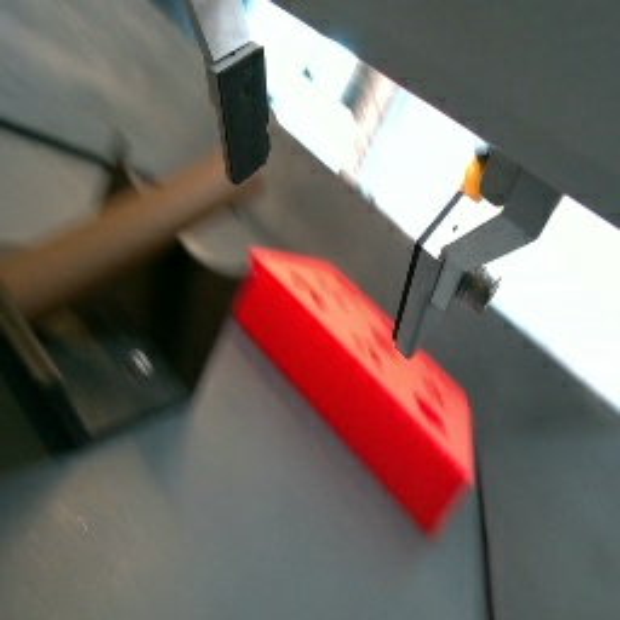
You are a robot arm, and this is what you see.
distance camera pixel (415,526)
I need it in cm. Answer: About 29 centimeters
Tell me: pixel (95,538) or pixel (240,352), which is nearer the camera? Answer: Pixel (95,538)
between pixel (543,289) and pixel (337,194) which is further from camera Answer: Pixel (337,194)
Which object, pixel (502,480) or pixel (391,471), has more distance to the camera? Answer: Pixel (502,480)
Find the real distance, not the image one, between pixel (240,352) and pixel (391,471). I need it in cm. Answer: About 14 centimeters
